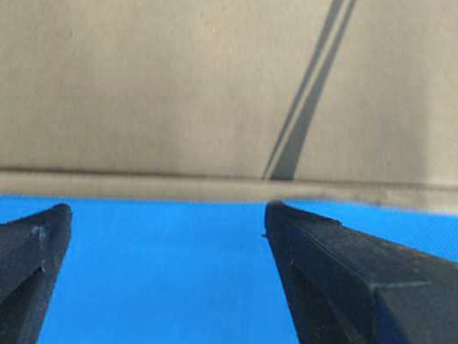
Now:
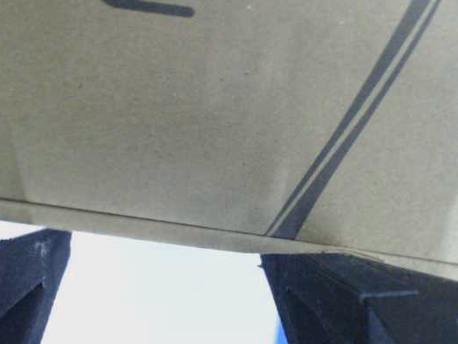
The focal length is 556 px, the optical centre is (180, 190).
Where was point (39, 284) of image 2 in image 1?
on the gripper
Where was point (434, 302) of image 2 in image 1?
on the gripper
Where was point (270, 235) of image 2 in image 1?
moved
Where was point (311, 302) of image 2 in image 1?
on the gripper
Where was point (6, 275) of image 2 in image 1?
on the gripper
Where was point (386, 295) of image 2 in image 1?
on the gripper
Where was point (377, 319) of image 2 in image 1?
on the gripper
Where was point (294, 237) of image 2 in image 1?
moved
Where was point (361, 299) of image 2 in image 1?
on the gripper
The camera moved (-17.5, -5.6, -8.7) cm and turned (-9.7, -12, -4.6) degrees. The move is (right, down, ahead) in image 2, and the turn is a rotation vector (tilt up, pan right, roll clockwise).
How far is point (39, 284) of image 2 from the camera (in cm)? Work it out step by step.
Same point in image 1: it moves with the camera, so can't triangulate
Estimated depth ≈ 13.9 cm
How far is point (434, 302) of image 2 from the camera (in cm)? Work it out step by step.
Same point in image 1: it moves with the camera, so can't triangulate
Estimated depth ≈ 9.2 cm
